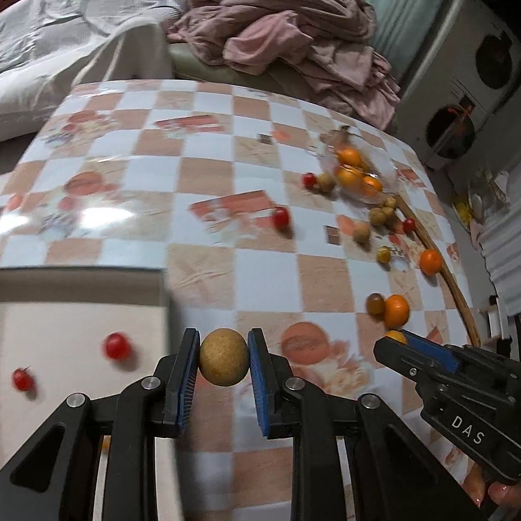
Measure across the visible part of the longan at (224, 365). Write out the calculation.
Actual span ≈ 2.8 cm
Edge pixels: (224, 327), (224, 387)
Apparent span = 387 - 327 = 60 px
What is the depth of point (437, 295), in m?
0.27
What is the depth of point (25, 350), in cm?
16.7
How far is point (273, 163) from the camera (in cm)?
31.0
